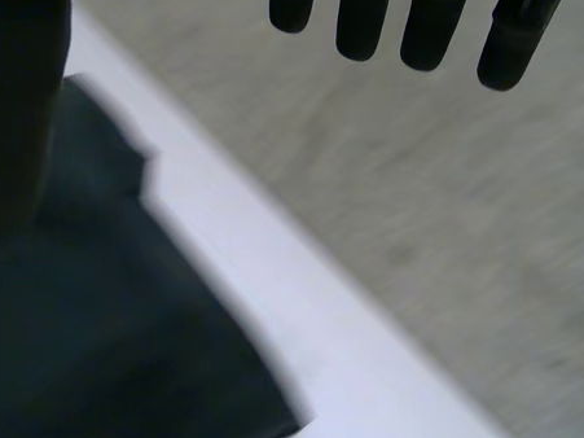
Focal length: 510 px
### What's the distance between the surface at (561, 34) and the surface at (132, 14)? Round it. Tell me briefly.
Best guess: 58 centimetres.

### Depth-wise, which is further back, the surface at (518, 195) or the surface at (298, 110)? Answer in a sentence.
The surface at (298, 110) is the farther one.

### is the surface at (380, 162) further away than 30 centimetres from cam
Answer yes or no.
yes

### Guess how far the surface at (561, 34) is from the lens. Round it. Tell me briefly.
52 centimetres.

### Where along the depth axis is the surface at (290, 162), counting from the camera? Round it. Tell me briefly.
67 centimetres, roughly.

